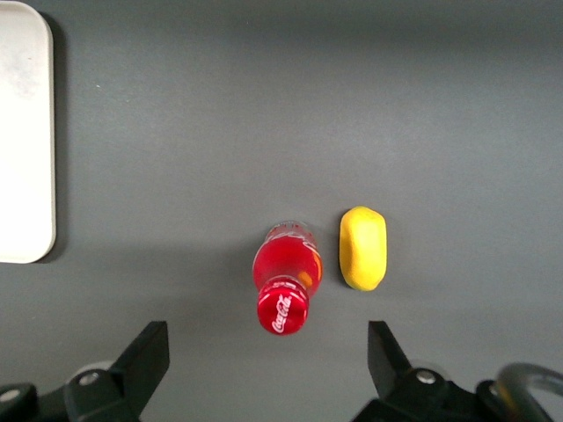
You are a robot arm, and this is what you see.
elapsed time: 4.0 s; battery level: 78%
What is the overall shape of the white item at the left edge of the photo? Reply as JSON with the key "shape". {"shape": "rounded rectangle"}
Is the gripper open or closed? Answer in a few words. The gripper is open.
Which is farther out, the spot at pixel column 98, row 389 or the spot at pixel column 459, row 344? the spot at pixel column 459, row 344
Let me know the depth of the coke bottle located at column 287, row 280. approximately 0.187 m
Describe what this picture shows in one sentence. A red Coca-Cola bottle and a smooth yellow object sit on a grey surface, with a white tray-like item at the left edge and black gripper fingers at the bottom.
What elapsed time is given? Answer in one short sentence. The elapsed time is 4.0 s.
